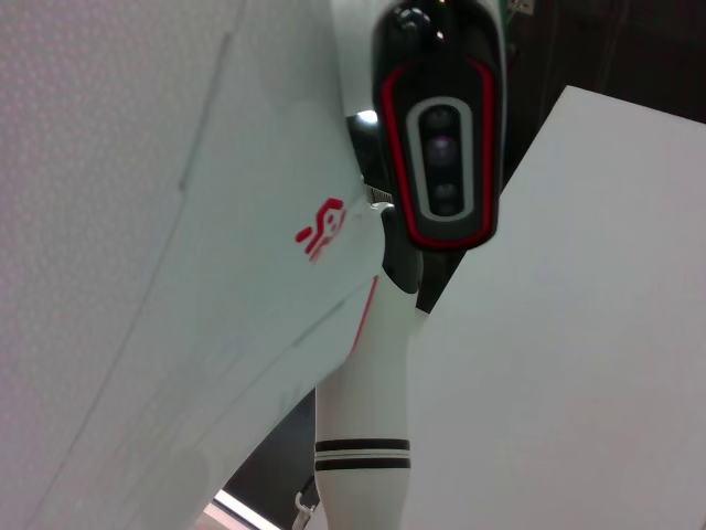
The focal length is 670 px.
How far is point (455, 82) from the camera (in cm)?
23.6
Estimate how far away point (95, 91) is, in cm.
17.5
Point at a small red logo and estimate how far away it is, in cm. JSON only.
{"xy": [332, 214], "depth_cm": 28.0}
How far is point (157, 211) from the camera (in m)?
0.206
